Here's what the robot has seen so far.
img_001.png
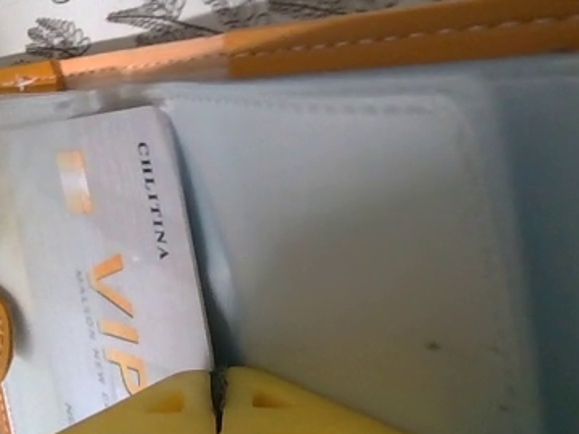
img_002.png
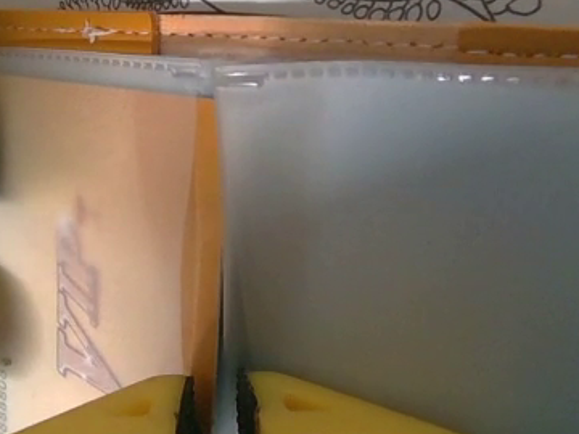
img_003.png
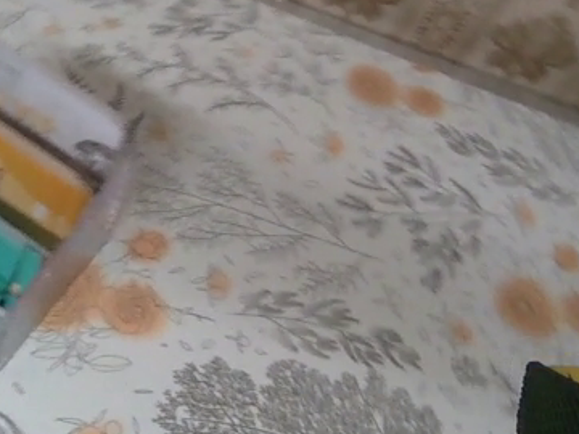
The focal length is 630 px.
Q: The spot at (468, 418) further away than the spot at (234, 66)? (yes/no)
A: No
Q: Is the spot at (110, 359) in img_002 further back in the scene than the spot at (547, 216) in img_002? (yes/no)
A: Yes
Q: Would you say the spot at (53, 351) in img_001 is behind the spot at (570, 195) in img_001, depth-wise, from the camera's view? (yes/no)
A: Yes
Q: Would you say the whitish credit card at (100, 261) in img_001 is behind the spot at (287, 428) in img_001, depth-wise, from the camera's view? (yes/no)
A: Yes
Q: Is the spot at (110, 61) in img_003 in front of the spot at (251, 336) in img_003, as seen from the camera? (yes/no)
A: No
